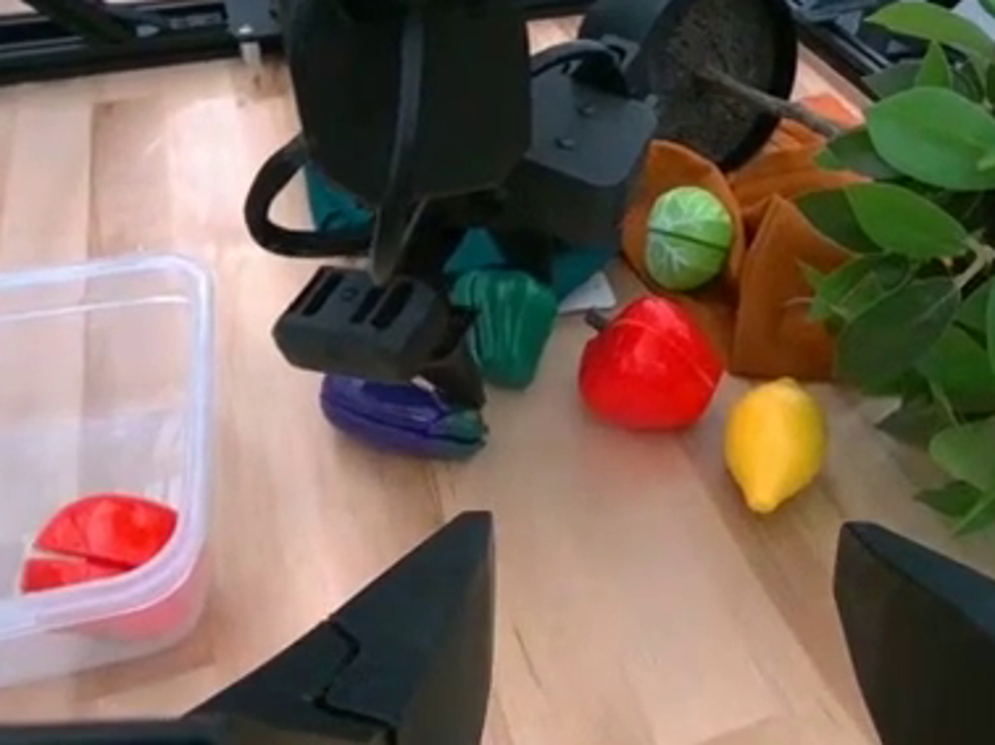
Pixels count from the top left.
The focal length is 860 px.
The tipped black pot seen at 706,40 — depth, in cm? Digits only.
50.2
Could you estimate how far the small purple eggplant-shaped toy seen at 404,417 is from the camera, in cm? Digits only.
36.6
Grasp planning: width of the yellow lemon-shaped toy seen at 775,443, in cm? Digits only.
4.7
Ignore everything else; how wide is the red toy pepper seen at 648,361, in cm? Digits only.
5.9
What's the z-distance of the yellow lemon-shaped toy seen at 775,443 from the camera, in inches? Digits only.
13.9
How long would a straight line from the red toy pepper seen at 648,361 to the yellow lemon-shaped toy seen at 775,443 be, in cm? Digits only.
6.3
